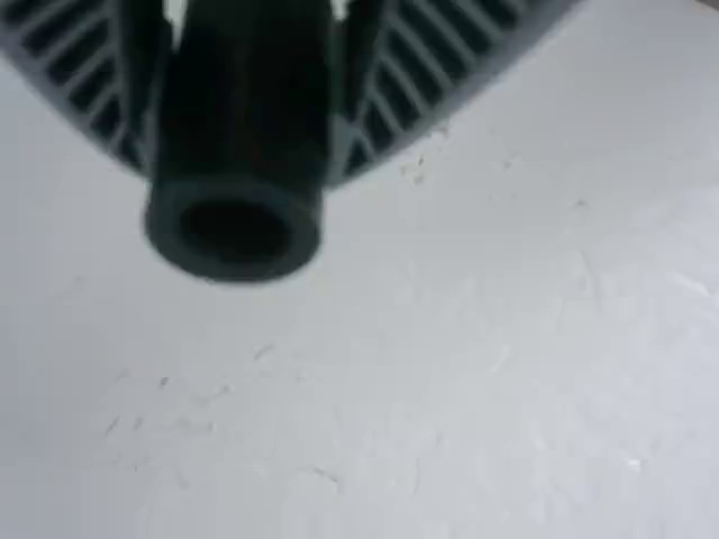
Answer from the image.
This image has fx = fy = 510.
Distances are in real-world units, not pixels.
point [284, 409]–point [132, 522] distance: 8.7 cm
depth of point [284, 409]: 25.3 cm
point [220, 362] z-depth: 25.5 cm
